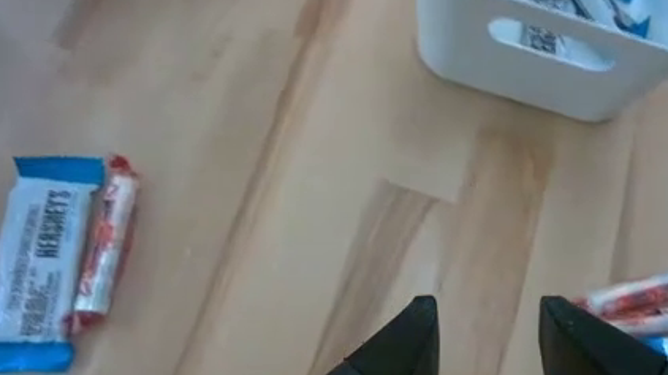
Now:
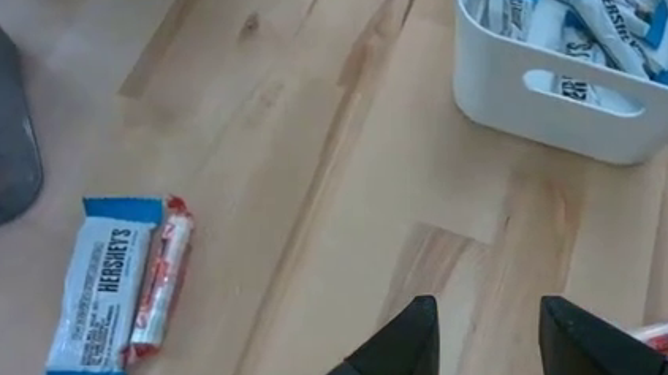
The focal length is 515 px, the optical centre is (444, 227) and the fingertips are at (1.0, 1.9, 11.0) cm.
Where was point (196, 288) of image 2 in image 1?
[143, 251]
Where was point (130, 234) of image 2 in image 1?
[69, 196]
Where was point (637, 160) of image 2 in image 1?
[606, 117]
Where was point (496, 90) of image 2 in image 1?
[461, 42]
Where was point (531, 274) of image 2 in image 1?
[498, 235]
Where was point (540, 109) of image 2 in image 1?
[507, 63]
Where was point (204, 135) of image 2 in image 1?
[147, 88]
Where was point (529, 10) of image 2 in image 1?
out of view
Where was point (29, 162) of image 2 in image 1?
out of view
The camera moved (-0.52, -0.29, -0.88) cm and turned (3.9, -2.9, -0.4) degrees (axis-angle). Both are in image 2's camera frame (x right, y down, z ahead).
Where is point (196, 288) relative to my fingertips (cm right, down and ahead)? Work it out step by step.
Same point in image 1: (143, 251)
Lens distortion: small
With the camera's turn undone = (143, 251) rotated by (-3.9, 2.9, 0.4) degrees = (175, 283)
Disparity in x = 175 − 196 = -21 px
Pixels from centre = 175 − 444 = -269 px
Depth = (focal length × move right − pixels from centre × move ahead) / disparity = (515 × (-0.52) − (-269) × (-0.88)) / (-21) = (-267.8 − 236.72) / (-21) = -504.52 / (-21) = 24.0 cm
Right of the camera = (x − centre x) × depth / focal length = (196 − 444) × 24.0 / 515 = -11.6 cm
Down from the camera = (y − centre y) × depth / focal length = (288 − 227) × 24.0 / 515 = 2.8 cm
From the fingertips = (right, down, depth) − fingertips = (-11.6, 2.8, 24.0) − (1.0, 1.9, 11.0) = (-12.6, 0.9, 13.0) cm
If I closed now, would that point be between the fingertips? no
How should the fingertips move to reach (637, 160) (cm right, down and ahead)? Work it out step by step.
Same point in image 1: (606, 117)
Lens distortion: small
With the camera's turn undone = (606, 117) rotated by (-3.9, 2.9, 0.4) degrees = (634, 153)
Disparity in y = 153 − 160 = -7 px, too small to triangulate
Depth ≈ 28.4 cm
Right of the camera = (x − centre x) × depth / focal length = (637 − 444) × 28.4 / 515 = 10.6 cm
Down from the camera = (y − centre y) × depth / focal length = (160 − 227) × 28.4 / 515 = -3.7 cm
From the fingertips = (right, down, depth) − fingertips = (10.6, -3.7, 28.4) − (1.0, 1.9, 11.0) = (9.6, -5.6, 17.4) cm
If I closed now, would that point be between the fingertips? no
